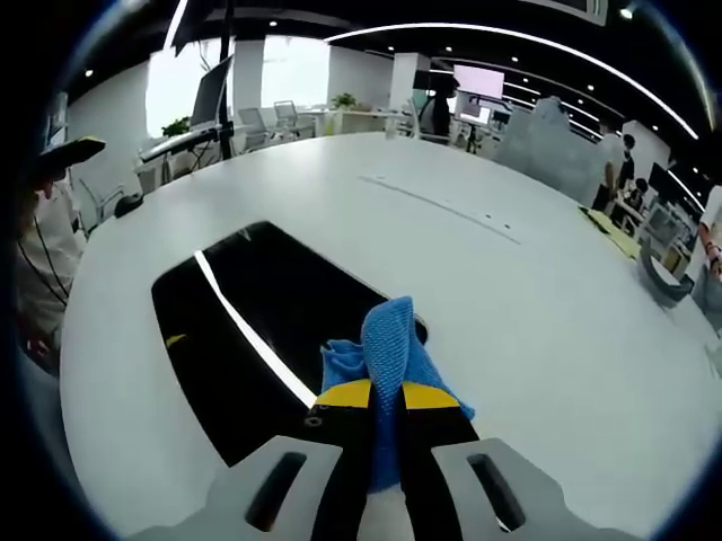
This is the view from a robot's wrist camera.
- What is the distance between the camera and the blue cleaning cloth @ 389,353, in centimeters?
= 11.5
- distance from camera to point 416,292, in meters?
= 0.196
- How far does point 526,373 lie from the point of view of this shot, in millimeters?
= 140
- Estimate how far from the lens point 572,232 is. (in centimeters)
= 35.2
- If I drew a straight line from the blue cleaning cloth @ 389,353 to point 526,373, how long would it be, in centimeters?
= 11.2
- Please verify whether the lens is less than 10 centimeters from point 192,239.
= No
